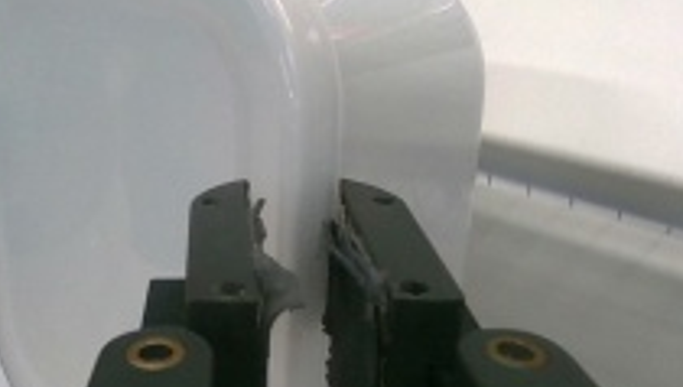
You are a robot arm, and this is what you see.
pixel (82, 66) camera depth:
0.161 m.
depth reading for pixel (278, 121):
0.109 m.
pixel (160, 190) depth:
0.156 m.
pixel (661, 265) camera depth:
0.376 m.
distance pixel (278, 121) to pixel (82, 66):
0.076 m.
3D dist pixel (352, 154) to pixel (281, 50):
0.033 m.
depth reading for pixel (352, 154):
0.133 m.
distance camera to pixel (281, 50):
0.105 m.
